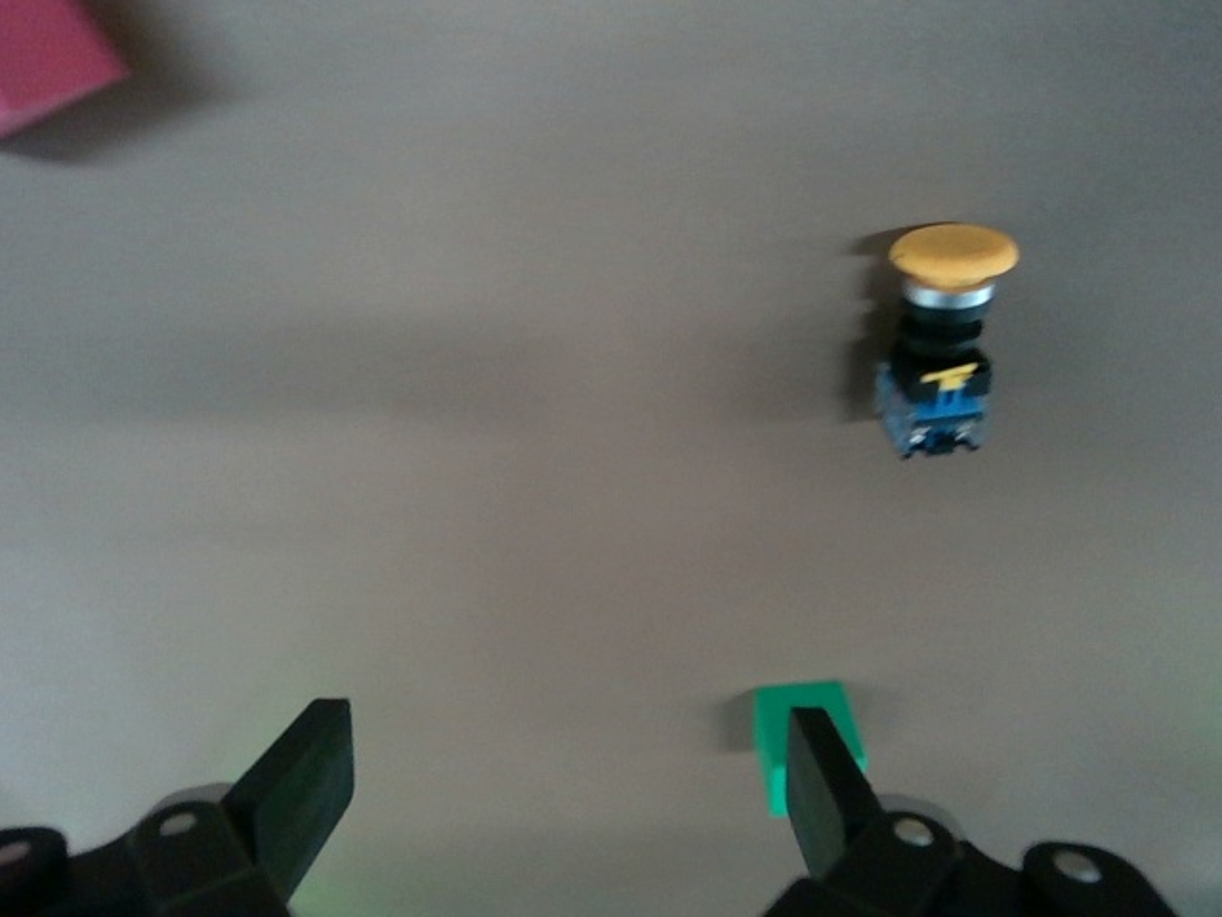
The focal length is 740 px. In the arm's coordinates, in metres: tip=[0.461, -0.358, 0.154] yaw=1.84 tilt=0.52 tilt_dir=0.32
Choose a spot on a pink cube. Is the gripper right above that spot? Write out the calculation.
Pink cube: at (58, 58)
Spot straight below the gripper: (576, 391)
Error right in the picture ≈ -0.127 m
Error up in the picture ≈ 0.126 m
Picture right, in the arm's axes = (cos(yaw), sin(yaw)) = (cos(1.84), sin(1.84)) = (-0.266, 0.964)
Picture up, in the arm's axes = (-sin(yaw), cos(yaw)) = (-0.964, -0.266)
Move = error right · picture right + error up · picture up = -0.127 · (-0.266, 0.964) + 0.126 · (-0.964, -0.266) = (-0.088, -0.156) m
Goal = tip + move = (0.461, -0.358) + (-0.088, -0.156) = (0.373, -0.514) m
Distance to move = √((-0.088)² + (-0.156)²) = 0.179 m
Lined up (within 0.02 m)? 0.179 ≥ 0.02, so no
